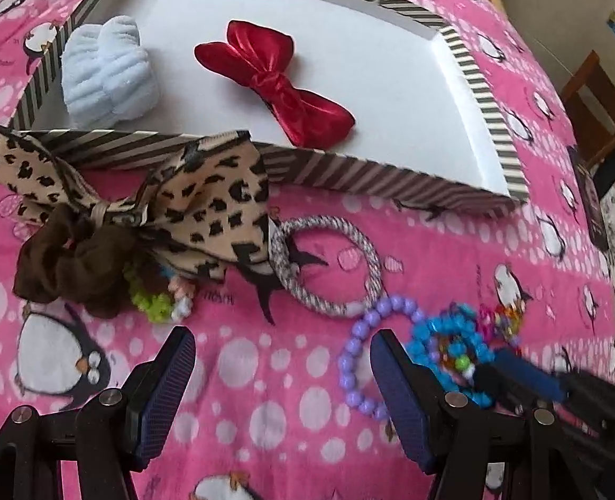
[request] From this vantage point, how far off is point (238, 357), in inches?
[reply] Estimated at 5.6 inches.
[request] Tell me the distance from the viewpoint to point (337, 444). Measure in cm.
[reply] Somewhere near 14.4 centimetres.
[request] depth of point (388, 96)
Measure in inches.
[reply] 9.2 inches, roughly.
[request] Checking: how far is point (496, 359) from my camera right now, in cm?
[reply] About 17.3 centimetres from the camera.
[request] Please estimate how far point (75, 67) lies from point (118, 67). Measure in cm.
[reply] Around 2.7 centimetres.
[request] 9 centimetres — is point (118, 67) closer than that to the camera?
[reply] No
